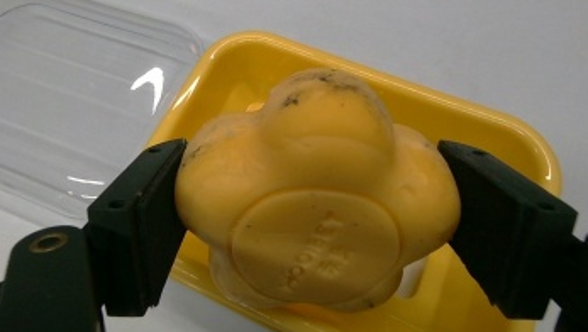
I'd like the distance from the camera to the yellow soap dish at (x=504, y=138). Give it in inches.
4.9 inches
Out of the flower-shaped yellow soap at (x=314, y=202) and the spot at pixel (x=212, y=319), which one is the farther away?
The spot at pixel (x=212, y=319)
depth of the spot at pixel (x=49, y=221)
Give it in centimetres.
15.0 centimetres
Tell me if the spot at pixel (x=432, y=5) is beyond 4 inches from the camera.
Yep
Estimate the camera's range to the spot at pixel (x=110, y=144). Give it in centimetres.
16.2 centimetres
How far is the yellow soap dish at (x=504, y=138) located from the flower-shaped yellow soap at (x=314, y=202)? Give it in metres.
0.089 metres
